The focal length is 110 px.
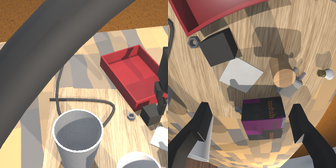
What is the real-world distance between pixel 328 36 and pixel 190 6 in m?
0.202

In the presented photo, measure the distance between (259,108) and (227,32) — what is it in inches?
5.29

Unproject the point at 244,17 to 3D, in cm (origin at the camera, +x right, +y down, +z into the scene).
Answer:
(-0.9, -8.4, 11.9)

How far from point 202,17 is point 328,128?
2.553 m

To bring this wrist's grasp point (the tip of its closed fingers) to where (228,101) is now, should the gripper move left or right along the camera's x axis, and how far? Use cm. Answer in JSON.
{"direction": "left", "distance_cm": 4.7}

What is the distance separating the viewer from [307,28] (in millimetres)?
124

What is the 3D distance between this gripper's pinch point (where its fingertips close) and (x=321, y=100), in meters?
0.203

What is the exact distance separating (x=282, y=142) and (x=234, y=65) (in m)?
0.367

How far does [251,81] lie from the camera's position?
0.181 meters

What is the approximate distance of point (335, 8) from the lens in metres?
0.097

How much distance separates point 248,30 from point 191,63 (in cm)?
10.6

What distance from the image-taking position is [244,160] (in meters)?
0.615

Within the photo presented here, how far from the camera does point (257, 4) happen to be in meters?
0.108

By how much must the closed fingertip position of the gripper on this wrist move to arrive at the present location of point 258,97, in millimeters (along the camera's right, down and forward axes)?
(14, 0, 106)

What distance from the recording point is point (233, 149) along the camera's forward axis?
437mm

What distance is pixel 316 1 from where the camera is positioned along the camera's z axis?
97 mm

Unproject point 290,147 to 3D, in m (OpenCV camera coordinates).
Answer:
(0.184, 0.304, 0.433)

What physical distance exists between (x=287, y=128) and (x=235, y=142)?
0.663 feet

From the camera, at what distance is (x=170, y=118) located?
0.939 feet

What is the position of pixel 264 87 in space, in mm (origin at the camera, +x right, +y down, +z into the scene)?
(21, 6, 192)

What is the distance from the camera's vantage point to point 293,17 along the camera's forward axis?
0.116m
